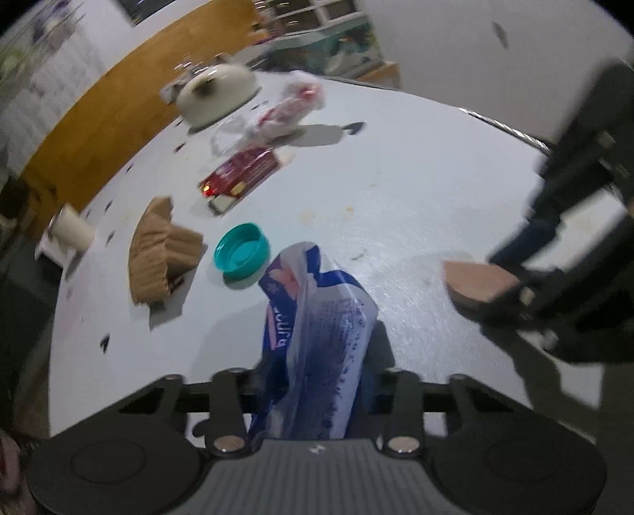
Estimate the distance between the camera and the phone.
No phone in view, so I can't say.

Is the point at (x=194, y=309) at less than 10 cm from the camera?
No

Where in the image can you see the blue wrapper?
(x=317, y=317)

